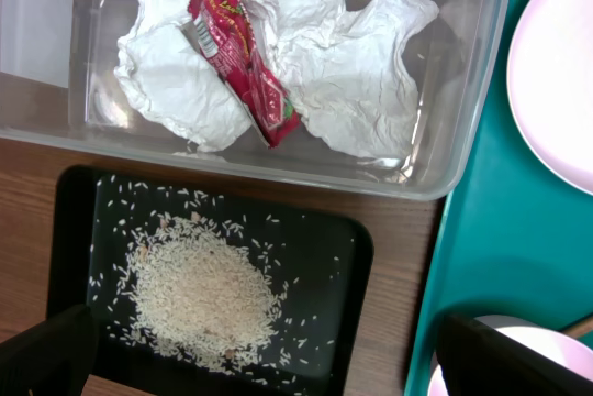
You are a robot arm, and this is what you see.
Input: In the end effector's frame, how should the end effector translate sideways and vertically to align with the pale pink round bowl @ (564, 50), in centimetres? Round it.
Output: right 21 / up 6
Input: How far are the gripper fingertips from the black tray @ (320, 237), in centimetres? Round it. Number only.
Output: 21
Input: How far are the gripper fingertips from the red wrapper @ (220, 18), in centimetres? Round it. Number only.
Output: 24
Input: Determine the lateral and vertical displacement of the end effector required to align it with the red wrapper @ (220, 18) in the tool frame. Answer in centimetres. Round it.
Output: left 4 / up 8
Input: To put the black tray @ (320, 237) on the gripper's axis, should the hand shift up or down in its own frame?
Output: down
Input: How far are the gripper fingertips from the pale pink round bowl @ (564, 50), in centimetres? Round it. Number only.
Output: 29
